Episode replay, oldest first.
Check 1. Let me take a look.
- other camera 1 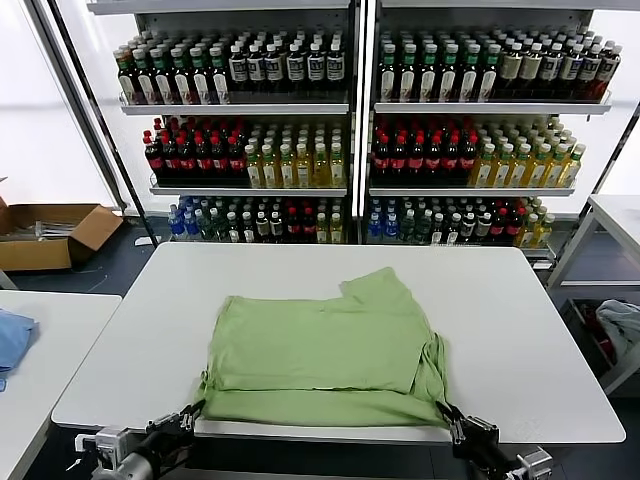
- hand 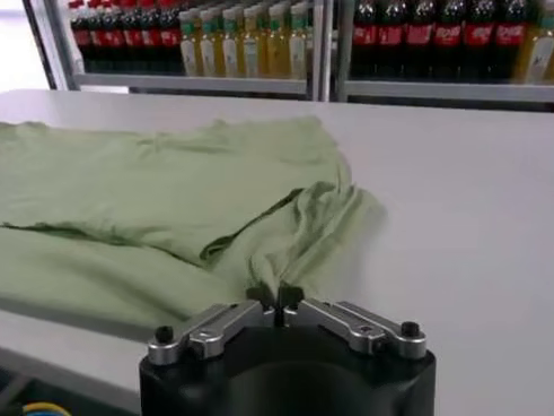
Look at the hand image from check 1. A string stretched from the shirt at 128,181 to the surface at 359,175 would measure 10.5 inches.
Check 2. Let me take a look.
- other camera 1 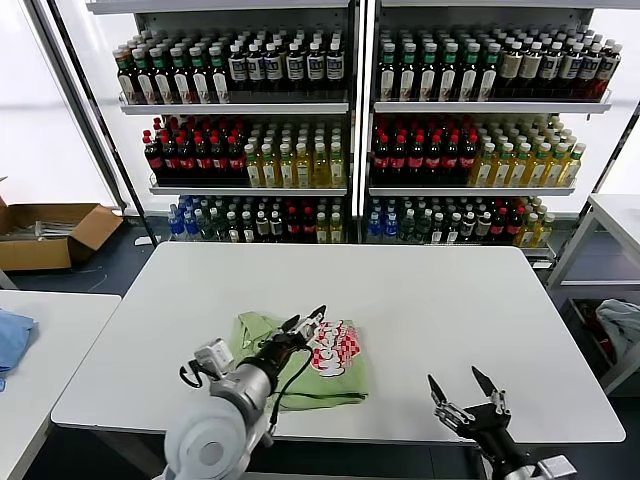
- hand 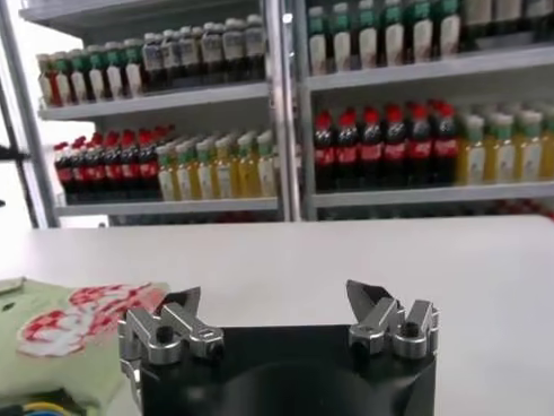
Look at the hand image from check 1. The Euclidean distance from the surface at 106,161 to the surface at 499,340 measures 17.9 inches.
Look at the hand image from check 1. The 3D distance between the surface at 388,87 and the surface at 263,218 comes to 34.7 inches.
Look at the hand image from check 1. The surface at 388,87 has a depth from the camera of 42.2 inches.
